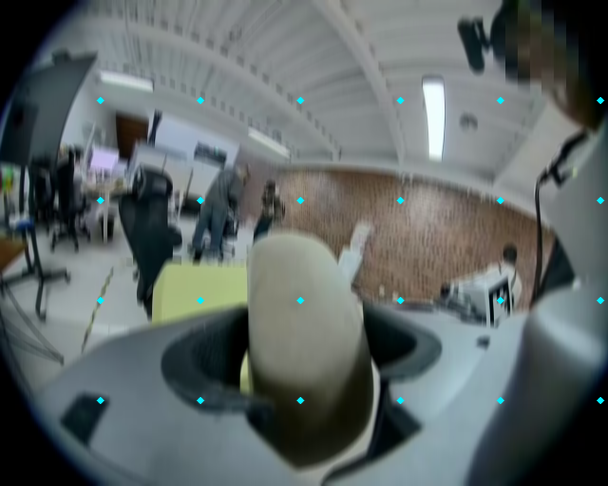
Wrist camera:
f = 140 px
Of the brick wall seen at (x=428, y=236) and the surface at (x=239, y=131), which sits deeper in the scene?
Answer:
As for the brick wall seen at (x=428, y=236) and the surface at (x=239, y=131), the farther away is the surface at (x=239, y=131).
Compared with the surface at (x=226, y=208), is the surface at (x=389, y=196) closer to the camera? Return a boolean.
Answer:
false
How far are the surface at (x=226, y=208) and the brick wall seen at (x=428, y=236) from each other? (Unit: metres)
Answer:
The brick wall seen at (x=428, y=236) lies at a distance from the surface at (x=226, y=208) of about 3.12 metres.
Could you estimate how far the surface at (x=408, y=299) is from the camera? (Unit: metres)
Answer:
In this image, the depth of the surface at (x=408, y=299) is roughly 1.94 metres.
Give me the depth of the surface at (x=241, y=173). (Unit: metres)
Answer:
Judging by eye, the surface at (x=241, y=173) is 1.90 metres from the camera.
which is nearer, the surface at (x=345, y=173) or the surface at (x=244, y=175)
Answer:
The nearer to the camera, of the surface at (x=345, y=173) and the surface at (x=244, y=175), is the surface at (x=244, y=175).
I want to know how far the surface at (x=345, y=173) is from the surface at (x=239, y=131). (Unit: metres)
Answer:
The straight-line distance between the surface at (x=345, y=173) and the surface at (x=239, y=131) is 2.97 metres.
